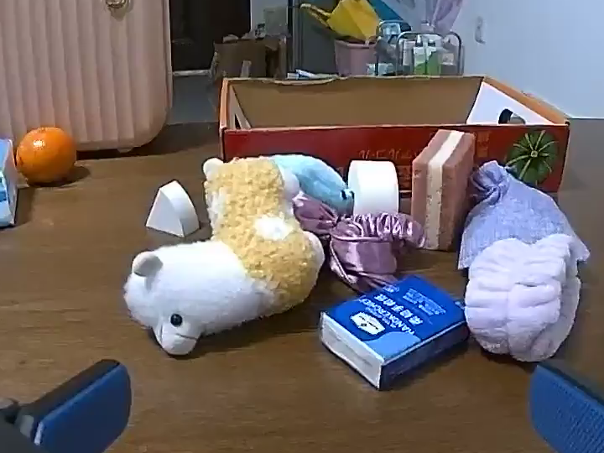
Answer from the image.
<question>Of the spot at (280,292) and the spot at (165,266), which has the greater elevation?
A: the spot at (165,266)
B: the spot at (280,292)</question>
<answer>A</answer>
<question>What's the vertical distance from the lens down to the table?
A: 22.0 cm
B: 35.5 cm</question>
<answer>A</answer>
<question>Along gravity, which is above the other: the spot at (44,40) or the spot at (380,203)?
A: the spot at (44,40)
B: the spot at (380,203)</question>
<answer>A</answer>
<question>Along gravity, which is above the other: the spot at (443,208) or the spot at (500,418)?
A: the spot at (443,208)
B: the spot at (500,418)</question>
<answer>A</answer>
